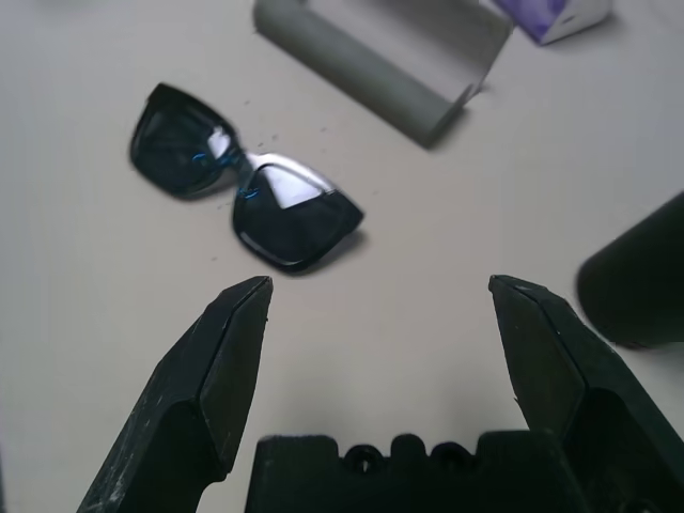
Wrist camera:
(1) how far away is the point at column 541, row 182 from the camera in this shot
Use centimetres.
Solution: about 28.3 cm
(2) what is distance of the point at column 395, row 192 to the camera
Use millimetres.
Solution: about 254 mm
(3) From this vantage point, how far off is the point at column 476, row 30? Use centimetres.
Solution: about 28.6 cm
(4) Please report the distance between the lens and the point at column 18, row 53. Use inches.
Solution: about 9.5 in
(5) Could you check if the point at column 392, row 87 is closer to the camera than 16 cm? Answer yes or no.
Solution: no
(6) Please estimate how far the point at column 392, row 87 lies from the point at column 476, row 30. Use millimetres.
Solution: about 79 mm
